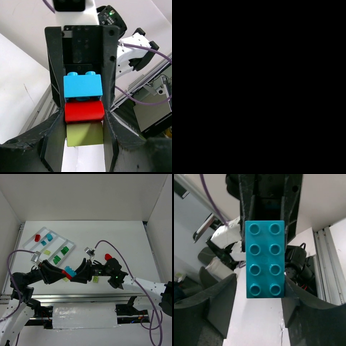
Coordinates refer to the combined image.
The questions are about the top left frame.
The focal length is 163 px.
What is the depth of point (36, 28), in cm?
76.3
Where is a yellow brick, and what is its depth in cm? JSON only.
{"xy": [85, 134], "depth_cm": 14.0}
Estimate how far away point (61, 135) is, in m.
0.118
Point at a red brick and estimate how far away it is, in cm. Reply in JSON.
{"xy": [83, 112], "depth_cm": 13.5}
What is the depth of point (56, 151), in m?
0.104
